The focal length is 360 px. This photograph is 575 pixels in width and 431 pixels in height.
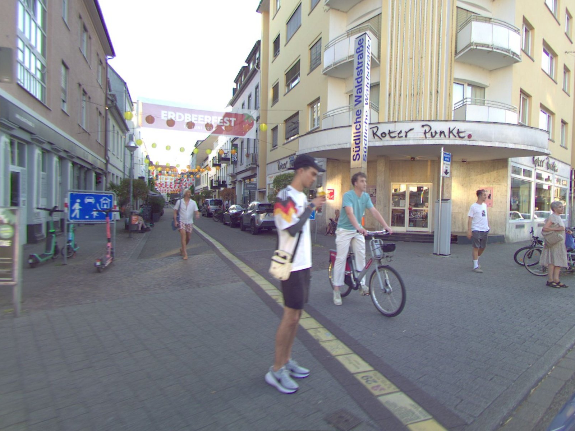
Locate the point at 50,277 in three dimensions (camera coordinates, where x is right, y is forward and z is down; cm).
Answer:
(-408, 636, 102)

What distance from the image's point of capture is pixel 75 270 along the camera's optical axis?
23.0 ft

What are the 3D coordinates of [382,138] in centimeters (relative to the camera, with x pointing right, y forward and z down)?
(348, 1292, -272)

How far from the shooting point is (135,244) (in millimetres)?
11194

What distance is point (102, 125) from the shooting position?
79.2 ft

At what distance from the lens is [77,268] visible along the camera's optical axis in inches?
279

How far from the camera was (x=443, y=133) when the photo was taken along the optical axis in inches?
487

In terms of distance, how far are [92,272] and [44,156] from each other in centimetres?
870

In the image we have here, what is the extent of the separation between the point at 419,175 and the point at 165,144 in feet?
61.8

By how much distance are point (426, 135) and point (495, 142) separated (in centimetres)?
237

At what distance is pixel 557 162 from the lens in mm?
19330

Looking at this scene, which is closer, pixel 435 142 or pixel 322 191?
pixel 322 191

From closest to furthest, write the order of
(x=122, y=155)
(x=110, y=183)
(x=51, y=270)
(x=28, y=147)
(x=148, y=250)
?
(x=51, y=270) < (x=148, y=250) < (x=28, y=147) < (x=110, y=183) < (x=122, y=155)

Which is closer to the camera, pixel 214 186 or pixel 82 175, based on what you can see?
pixel 82 175

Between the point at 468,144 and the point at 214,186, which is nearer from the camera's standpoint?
the point at 468,144

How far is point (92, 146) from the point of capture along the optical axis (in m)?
20.8

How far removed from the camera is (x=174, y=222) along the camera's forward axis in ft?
30.5

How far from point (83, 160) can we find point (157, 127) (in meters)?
4.16

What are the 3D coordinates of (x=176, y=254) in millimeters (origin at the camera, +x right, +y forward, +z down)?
(-2853, 9381, 967)

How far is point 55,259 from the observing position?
26.9 ft

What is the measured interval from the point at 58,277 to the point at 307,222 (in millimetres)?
5426

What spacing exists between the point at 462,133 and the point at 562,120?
12.6 metres

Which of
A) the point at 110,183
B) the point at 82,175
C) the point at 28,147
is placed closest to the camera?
the point at 28,147
